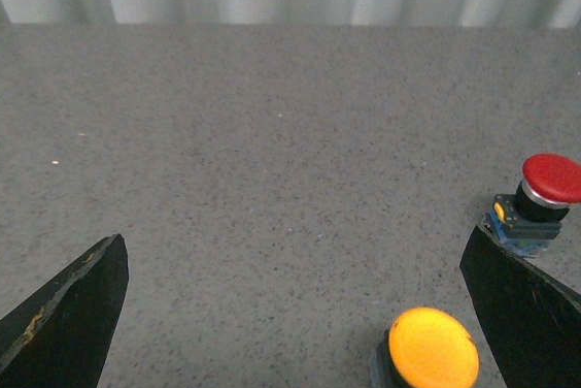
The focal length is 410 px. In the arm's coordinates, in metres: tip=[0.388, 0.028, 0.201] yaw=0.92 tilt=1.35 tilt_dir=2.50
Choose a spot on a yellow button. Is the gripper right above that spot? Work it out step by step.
Yellow button: pixel (433, 352)
Going straight down, the gripper lands: below the image
Offset right in the image ≈ 0.070 m
Offset up in the image ≈ 0.013 m
Image right, in the arm's axes = (cos(yaw), sin(yaw)) = (cos(0.92), sin(0.92)) = (0.606, 0.796)
Image up, in the arm's axes = (-sin(yaw), cos(yaw)) = (-0.796, 0.606)
Move = offset right × image right + offset up × image up = 0.070 × (0.606, 0.796) + 0.013 × (-0.796, 0.606) = (0.032, 0.064) m
Target = tip + move = (0.388, 0.028) + (0.032, 0.064) = (0.420, 0.092) m
Length of the move = √(0.032² + 0.064²) = 0.072 m
Lined up (within 0.02 m)? 0.072 ≥ 0.02, so no
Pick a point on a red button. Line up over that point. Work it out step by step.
Red button: pixel (552, 174)
Going straight down, the gripper lands: below the image
Offset right in the image ≈ 0.178 m
Offset up in the image ≈ 0.121 m
Image right, in the arm's axes = (cos(yaw), sin(yaw)) = (cos(0.92), sin(0.92)) = (0.606, 0.796)
Image up, in the arm's axes = (-sin(yaw), cos(yaw)) = (-0.796, 0.606)
Move = offset right × image right + offset up × image up = 0.178 × (0.606, 0.796) + 0.121 × (-0.796, 0.606) = (0.012, 0.215) m
Target = tip + move = (0.388, 0.028) + (0.012, 0.215) = (0.400, 0.243) m
Length of the move = √(0.012² + 0.215²) = 0.215 m
Lined up before the move (within 0.02 m)? 0.215 ≥ 0.02, so no
